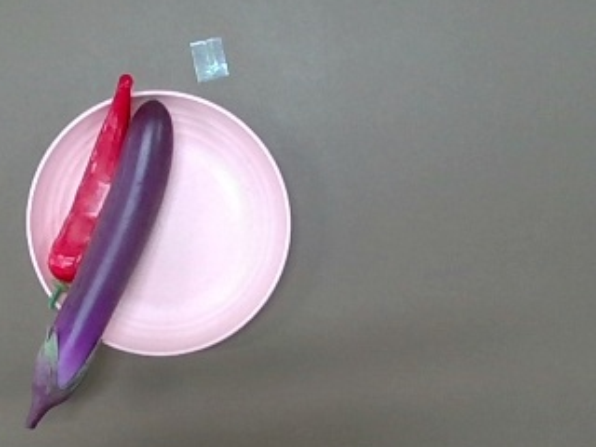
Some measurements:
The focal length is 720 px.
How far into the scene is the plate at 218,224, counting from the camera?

547 mm

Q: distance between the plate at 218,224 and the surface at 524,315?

246 mm

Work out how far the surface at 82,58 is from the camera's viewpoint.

542 mm

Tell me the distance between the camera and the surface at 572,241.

576 mm

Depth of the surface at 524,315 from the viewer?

576 mm

